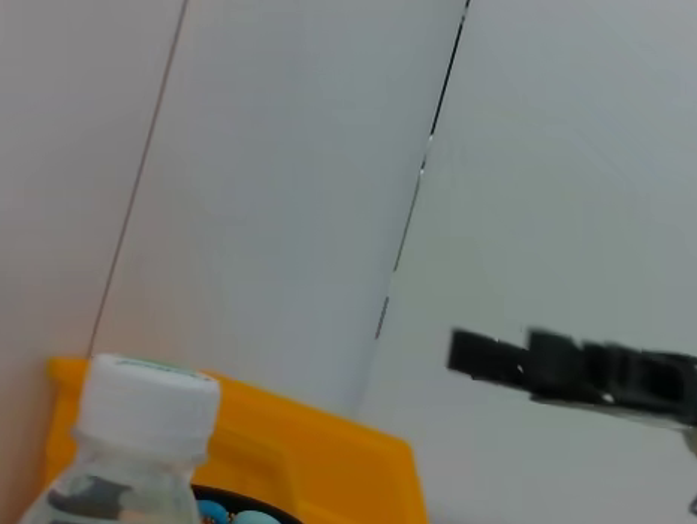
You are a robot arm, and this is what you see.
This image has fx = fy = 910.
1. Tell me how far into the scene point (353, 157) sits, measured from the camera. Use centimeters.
About 81.8 cm.
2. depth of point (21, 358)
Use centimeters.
Its depth is about 53.9 cm.
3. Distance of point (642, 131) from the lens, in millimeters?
866 mm.
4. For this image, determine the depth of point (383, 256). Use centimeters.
About 91.3 cm.
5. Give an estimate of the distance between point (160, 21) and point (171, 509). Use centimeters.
That's roughly 41.8 cm.
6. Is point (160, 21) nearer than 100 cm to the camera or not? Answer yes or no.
yes
